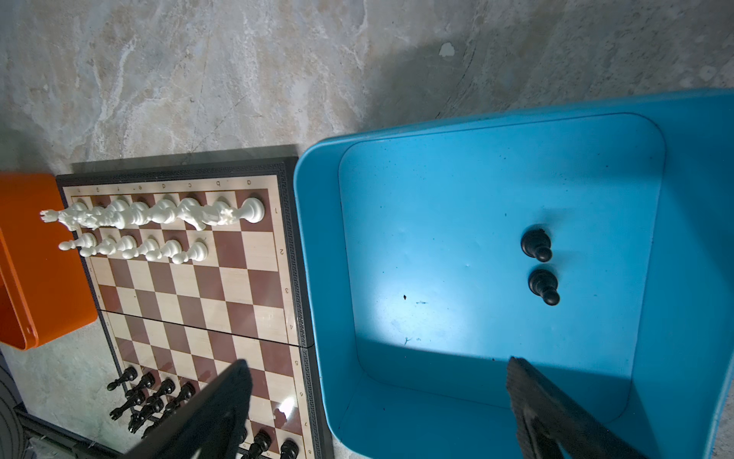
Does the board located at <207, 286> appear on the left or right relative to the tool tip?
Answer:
My answer: left.
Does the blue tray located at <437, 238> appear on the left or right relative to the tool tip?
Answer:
My answer: right.
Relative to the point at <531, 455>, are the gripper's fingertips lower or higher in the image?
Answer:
The gripper's fingertips are higher in the image.
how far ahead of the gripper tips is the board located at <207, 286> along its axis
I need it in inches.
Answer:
The board located at <207, 286> is 5.1 in ahead.
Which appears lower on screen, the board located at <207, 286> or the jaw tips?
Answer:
The jaw tips are lower in the image.
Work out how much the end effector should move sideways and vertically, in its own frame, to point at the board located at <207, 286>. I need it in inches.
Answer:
Move the gripper 6.1 in left and 2.6 in down.
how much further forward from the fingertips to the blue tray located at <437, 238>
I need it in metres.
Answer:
0.092 m forward.
